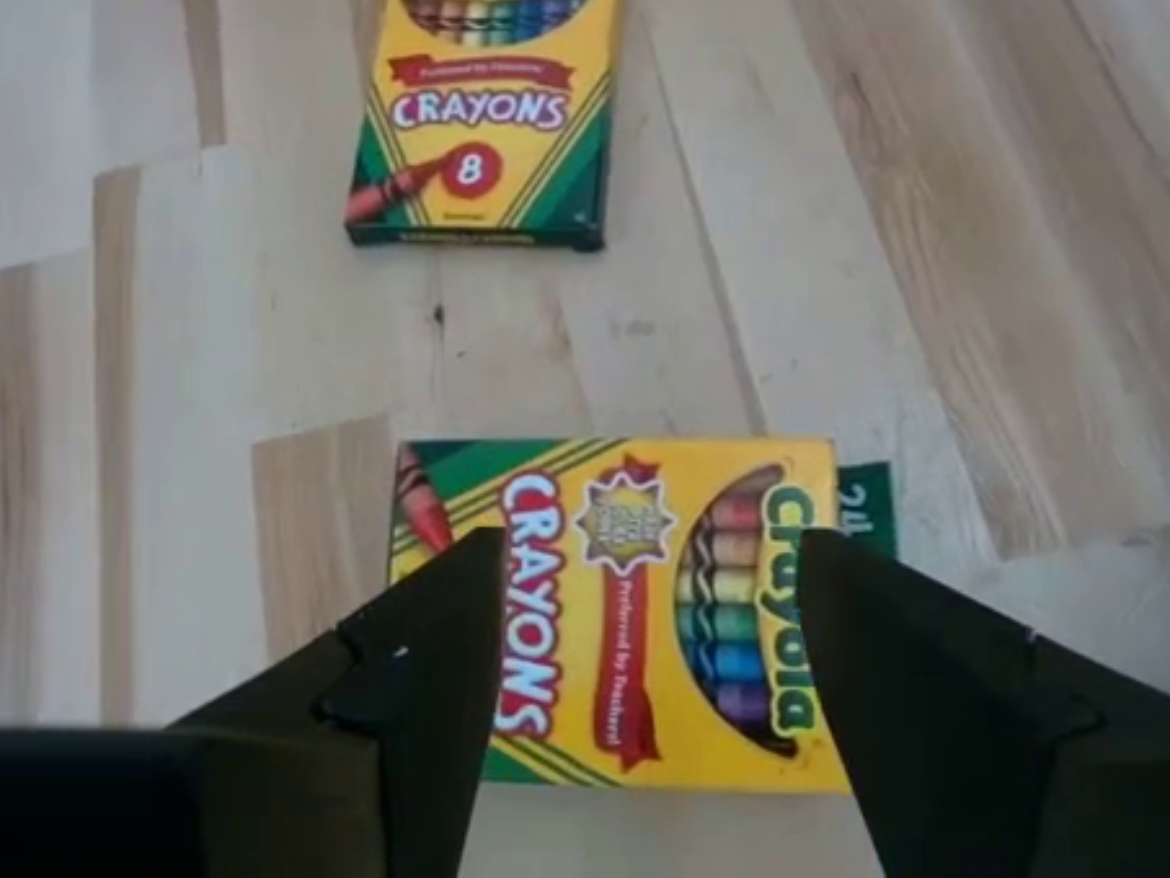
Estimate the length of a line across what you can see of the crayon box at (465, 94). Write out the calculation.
Real span ≈ 7.1 cm
Opposite edges: (368, 88), (608, 105)
Apparent span = √((608 − 368)² + (105 − 88)²) = 241 px
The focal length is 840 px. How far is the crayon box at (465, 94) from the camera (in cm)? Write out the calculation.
Distance = focal length × real span ÷ apparent span = 840 × 7.1 ÷ 241 = 24.7 cm
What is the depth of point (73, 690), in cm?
20.8
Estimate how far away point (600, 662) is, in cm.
17.1
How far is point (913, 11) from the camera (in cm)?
24.8
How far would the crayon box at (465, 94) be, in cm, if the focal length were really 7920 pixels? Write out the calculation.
Distance = focal length × real span ÷ apparent span = 7920 × 7.1 ÷ 241 = 233.3 cm
